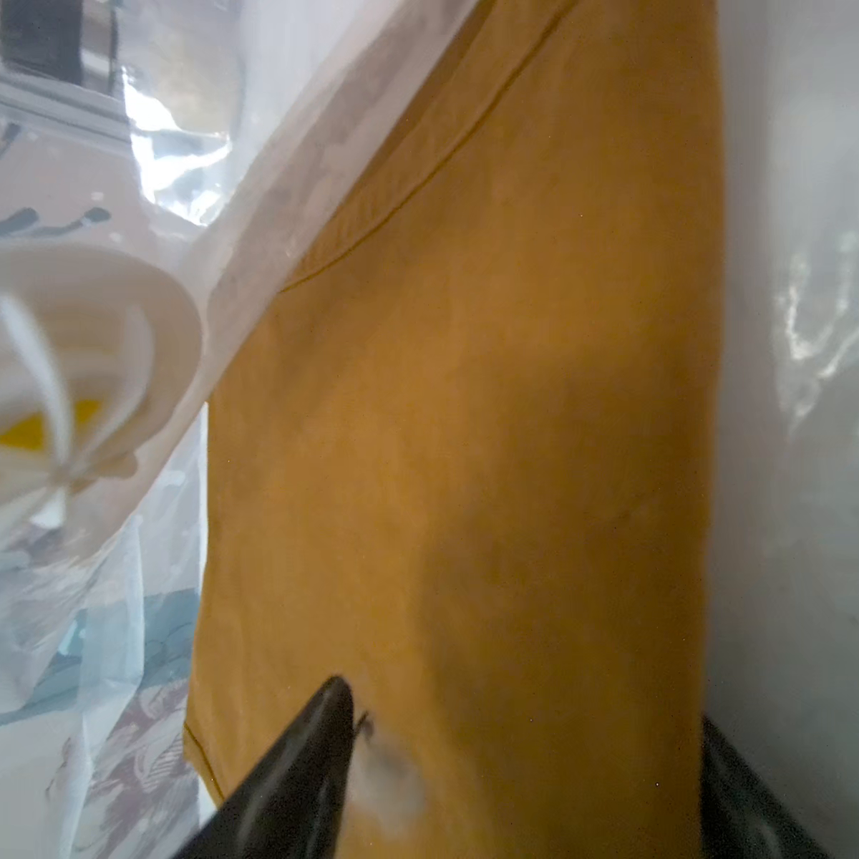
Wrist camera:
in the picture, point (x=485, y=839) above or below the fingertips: below
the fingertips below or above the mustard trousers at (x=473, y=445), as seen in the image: below
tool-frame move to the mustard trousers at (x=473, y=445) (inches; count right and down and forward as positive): [-0.2, -1.4, +1.3]
